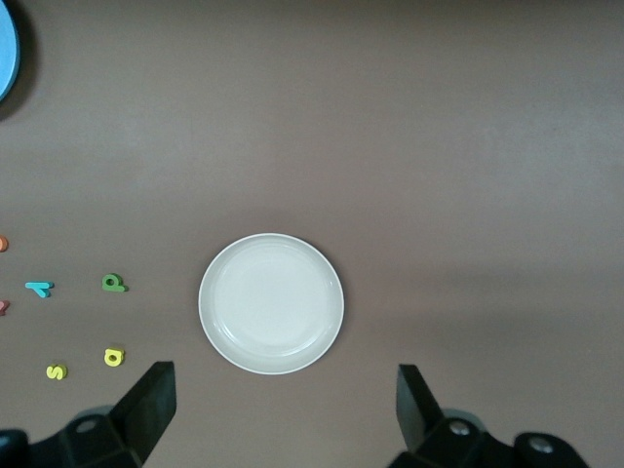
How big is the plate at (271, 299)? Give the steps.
Actual span ≈ 19.7 cm
Edges: (199, 303), (343, 303)
Span in pixels = 343 − 199 = 144 px
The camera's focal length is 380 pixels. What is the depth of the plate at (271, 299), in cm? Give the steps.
Distance = focal length × actual span / span in pixels = 380 × 19.7 / 144 = 52.0 cm
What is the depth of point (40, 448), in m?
0.104
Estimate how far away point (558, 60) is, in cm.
49.1
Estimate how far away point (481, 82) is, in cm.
49.6
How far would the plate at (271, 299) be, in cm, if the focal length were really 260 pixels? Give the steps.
Distance = focal length × actual span / span in pixels = 260 × 19.7 / 144 = 35.6 cm
